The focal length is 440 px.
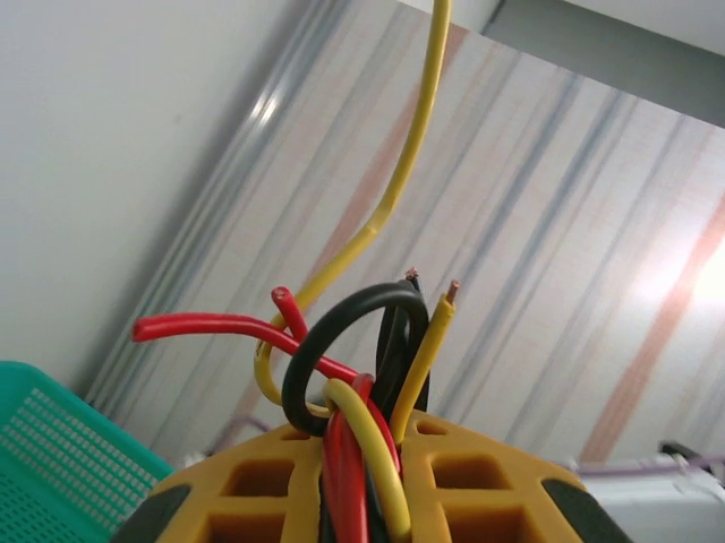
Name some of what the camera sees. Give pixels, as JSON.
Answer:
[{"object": "cables", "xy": [363, 380]}]

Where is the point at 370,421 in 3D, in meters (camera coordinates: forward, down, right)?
(0.065, 0.023, 0.002)

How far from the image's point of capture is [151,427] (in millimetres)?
812

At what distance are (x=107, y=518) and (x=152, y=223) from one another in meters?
0.489

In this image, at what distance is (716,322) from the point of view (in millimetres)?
669

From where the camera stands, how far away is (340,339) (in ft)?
2.534

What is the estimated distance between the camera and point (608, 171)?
72.9 cm

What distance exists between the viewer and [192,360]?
815 millimetres

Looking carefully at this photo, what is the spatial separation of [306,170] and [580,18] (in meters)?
1.936

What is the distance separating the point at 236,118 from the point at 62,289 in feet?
1.434

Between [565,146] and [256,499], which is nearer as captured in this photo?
[256,499]

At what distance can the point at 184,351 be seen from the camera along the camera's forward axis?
2.689ft

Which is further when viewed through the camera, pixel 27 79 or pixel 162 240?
pixel 162 240

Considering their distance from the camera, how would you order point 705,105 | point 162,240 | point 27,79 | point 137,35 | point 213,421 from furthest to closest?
point 705,105 → point 162,240 → point 213,421 → point 137,35 → point 27,79

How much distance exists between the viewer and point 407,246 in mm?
773

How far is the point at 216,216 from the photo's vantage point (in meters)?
0.842

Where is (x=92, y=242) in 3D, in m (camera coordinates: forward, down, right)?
(0.715, -0.042, -0.434)

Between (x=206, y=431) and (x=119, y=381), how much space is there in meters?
0.201
